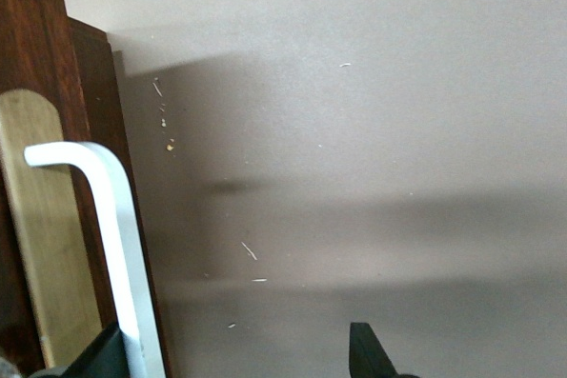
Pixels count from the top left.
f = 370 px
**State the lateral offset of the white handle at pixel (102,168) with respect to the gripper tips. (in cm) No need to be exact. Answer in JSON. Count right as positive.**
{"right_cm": -5}

